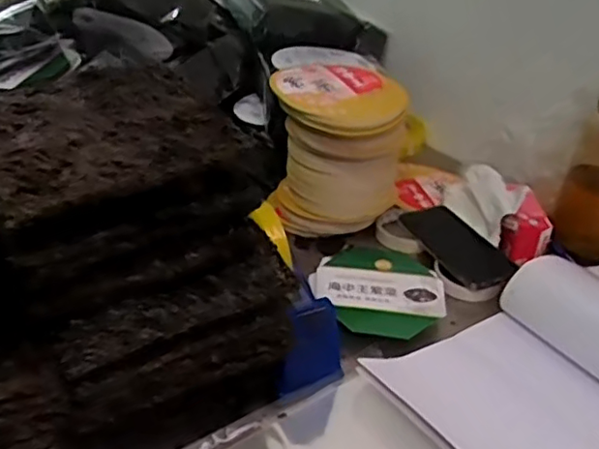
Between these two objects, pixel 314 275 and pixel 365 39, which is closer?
pixel 314 275

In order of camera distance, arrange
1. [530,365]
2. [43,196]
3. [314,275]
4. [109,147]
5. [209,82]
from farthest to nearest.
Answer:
[209,82] → [314,275] → [530,365] → [109,147] → [43,196]

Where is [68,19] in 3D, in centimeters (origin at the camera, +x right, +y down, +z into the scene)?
(-34.9, -30.9, 95.0)

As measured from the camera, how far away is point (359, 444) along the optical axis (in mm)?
586

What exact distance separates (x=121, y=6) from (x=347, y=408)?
0.600 meters

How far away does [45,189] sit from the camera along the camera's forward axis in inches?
16.16

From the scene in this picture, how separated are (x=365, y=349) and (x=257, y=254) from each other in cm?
19.4

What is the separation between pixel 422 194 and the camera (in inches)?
36.05

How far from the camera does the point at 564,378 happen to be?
0.625 meters

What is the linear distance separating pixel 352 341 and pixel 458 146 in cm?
49.7

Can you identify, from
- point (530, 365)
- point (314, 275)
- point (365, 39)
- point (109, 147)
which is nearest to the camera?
point (109, 147)

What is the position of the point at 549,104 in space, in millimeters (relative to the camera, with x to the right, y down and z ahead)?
(320, -155, 819)

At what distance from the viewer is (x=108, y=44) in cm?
91.5

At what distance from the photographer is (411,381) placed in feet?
2.027

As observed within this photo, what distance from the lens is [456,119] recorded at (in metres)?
1.028

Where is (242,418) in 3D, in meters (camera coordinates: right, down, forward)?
(-0.052, 0.176, 0.573)

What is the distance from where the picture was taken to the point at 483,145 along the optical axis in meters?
0.963

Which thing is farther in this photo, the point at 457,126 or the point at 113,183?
the point at 457,126

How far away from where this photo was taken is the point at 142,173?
420 mm

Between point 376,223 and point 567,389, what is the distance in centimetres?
31.5

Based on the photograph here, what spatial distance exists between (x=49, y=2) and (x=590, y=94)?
76.8cm

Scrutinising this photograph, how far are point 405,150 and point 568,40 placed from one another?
313 millimetres

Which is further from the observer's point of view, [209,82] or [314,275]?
[209,82]
